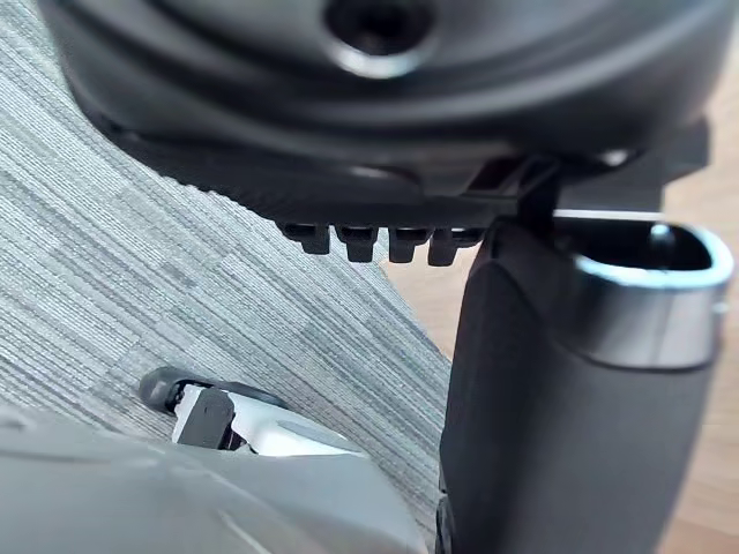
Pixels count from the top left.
**Tell me the distance between the camera and the surface at (382, 279). [millimeters]**
612 millimeters

**Distance of the surface at (164, 365) from camera < 1000 millimeters?**
yes

**i need the depth for the surface at (157, 341)
[millimeters]**
463 millimeters

**What distance separates the surface at (133, 179) from the camera in millimeters?**
470 millimeters

**How far is the surface at (462, 432) from me, looking through this camera in millimeters?**
60 millimeters

